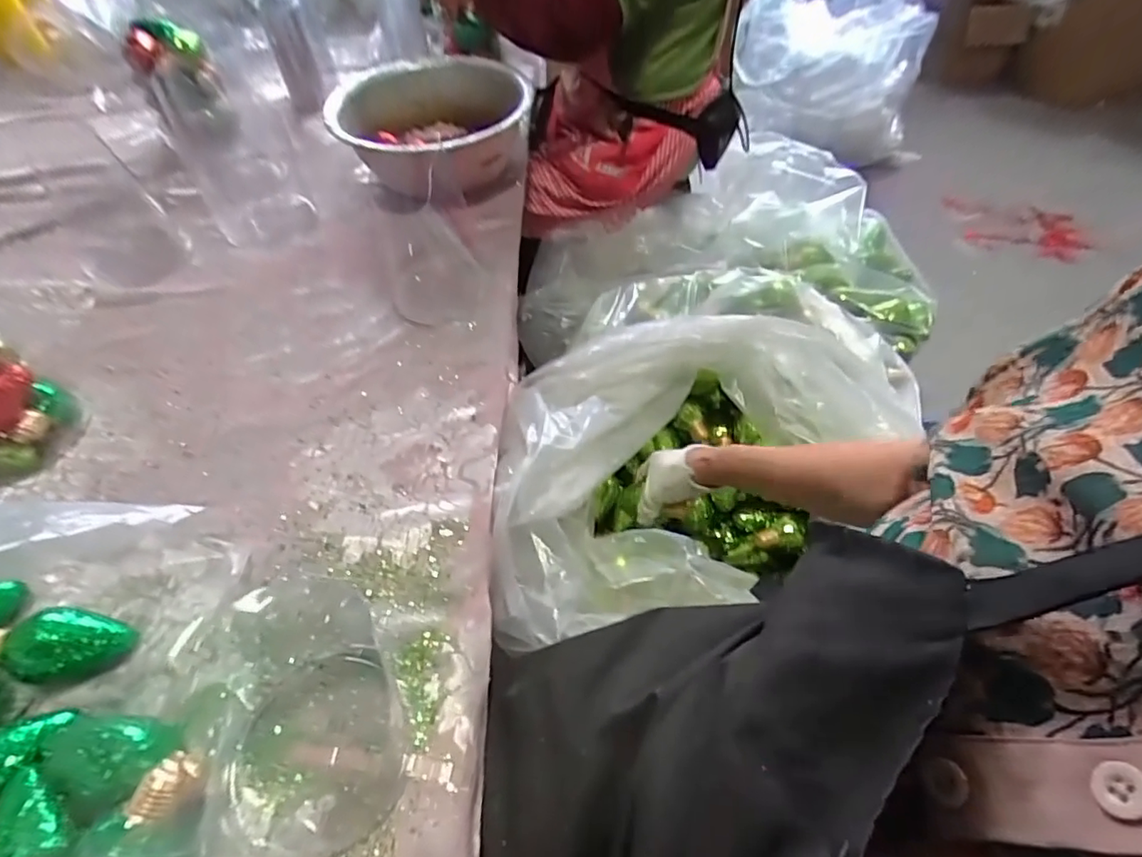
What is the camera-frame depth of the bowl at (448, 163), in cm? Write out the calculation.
Opposite edges: (322, 114), (528, 114)
Real size across the line of sight ≈ 30.1 cm
Apparent size = 528 - 322 = 206 px
Focal length ≈ 560 px
Distance = focal length × real size / apparent size = 560 × 30.1 / 206 = 81.8 cm
